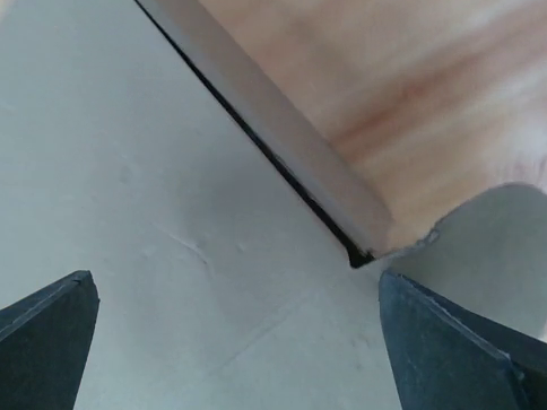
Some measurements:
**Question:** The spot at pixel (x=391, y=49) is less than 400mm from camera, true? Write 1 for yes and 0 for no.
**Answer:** 1

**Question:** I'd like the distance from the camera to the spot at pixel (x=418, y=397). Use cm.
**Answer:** Close to 11.5cm.

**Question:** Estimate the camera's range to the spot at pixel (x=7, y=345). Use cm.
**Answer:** It's about 8.7cm away.

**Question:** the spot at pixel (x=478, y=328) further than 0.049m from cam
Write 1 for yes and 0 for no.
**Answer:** 1

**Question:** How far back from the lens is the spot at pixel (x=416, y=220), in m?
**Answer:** Estimated at 0.231m.

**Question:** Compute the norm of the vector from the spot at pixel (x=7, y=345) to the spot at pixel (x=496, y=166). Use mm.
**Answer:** Best guess: 200mm.

